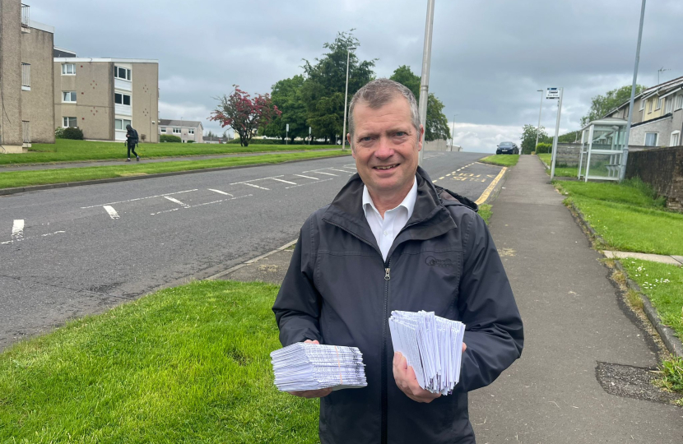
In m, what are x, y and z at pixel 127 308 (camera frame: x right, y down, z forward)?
(-2.14, 0.87, 5.01)

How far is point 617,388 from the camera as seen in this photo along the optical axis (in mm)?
3949

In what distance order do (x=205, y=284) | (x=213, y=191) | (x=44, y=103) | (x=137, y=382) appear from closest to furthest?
1. (x=137, y=382)
2. (x=205, y=284)
3. (x=213, y=191)
4. (x=44, y=103)

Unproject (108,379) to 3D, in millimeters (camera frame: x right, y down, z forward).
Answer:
(-1613, 1090, 3463)

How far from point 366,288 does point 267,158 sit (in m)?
25.9

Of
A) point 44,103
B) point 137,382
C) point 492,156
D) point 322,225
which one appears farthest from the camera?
point 492,156

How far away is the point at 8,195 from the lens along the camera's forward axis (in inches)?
508

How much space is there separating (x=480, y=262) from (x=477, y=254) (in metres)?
0.03

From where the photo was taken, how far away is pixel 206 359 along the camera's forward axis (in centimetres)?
379

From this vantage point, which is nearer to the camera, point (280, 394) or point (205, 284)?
point (280, 394)

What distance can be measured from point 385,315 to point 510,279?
538cm

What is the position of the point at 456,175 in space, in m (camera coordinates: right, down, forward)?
(5.53, -2.24, 24.11)

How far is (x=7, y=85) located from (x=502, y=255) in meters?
26.0

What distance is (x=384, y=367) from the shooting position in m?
1.79

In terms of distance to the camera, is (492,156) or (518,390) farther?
(492,156)

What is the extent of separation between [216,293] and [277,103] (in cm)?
7537

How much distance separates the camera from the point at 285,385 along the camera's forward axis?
5.41 ft

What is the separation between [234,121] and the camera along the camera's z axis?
1735 inches

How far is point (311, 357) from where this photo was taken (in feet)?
5.28

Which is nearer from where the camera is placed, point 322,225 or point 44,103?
point 322,225

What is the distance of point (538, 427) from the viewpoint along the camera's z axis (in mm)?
3414

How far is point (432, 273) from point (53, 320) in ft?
15.0

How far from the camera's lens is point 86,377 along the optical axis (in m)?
3.47
